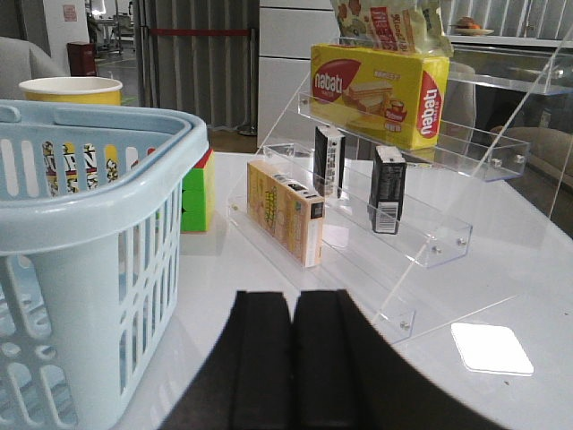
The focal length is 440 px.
- estimated depth of pixel <528, 136>: 39.3 centimetres
- pixel <181, 340> depth estimate: 39.2 centimetres
- distance from camera to pixel <565, 300>: 47.6 centimetres
- range to pixel <375, 243>: 57.7 centimetres
- farthest of pixel <97, 221> and pixel <263, 408>: pixel <97, 221>
- distance camera to pixel <276, 330>: 9.6 centimetres
